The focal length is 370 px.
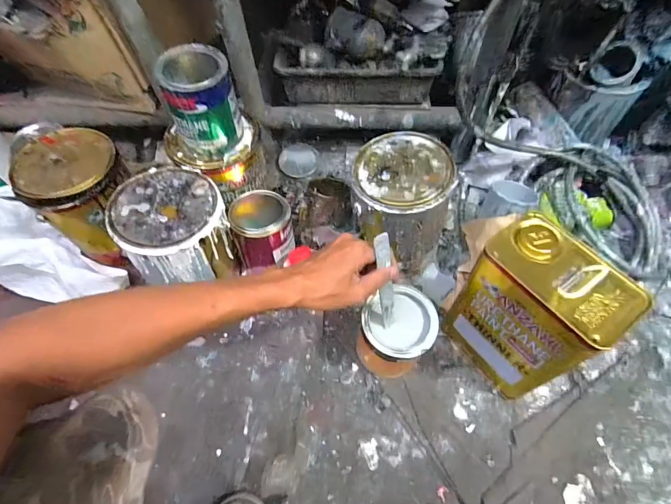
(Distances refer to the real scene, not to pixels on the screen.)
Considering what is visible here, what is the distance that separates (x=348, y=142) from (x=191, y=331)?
0.68 m

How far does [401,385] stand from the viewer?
61.9 cm

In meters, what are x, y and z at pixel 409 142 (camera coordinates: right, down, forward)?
(0.121, -0.180, 0.612)

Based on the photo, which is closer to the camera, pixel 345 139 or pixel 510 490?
pixel 510 490

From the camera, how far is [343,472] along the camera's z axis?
0.56 m

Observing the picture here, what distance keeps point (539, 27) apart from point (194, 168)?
693 mm

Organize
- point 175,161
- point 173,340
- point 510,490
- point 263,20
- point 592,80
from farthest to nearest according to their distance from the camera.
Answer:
point 263,20 → point 592,80 → point 175,161 → point 510,490 → point 173,340

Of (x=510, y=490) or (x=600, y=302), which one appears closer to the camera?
(x=600, y=302)

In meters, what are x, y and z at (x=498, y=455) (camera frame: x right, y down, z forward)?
(0.246, 0.306, 0.563)

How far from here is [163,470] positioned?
56.8 centimetres

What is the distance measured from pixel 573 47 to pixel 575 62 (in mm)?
26

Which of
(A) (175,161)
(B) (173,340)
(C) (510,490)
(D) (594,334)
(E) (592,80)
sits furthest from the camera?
(E) (592,80)

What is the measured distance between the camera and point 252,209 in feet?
2.49

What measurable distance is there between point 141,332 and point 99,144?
48.7 cm

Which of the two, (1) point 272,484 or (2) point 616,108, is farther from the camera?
(2) point 616,108

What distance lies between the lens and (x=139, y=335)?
28.5 centimetres

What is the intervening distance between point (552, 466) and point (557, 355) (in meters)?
0.24

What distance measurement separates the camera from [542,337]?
1.454ft

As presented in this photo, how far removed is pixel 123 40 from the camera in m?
0.65

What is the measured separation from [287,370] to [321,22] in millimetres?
695

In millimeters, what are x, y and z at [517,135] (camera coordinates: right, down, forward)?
(357, -230, 733)

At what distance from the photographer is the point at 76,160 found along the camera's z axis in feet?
2.00

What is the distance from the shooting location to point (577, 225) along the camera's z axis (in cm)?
68.7
